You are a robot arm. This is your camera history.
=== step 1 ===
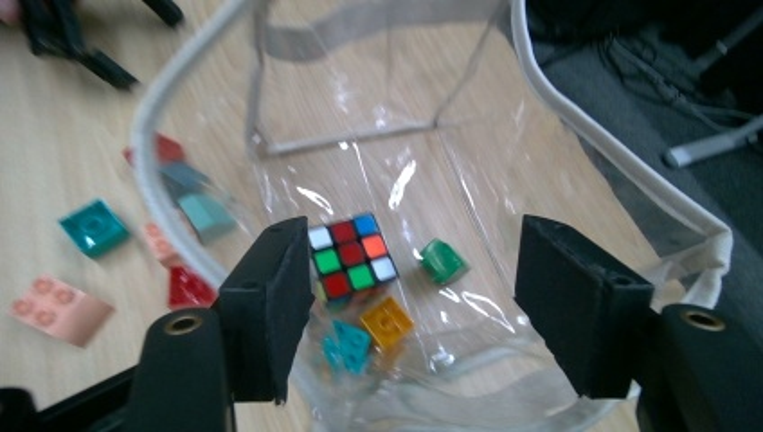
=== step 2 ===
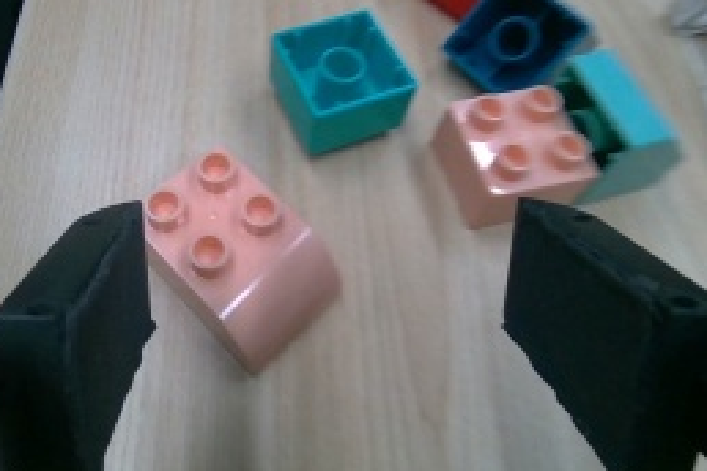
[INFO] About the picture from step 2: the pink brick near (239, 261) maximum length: 5.0 centimetres
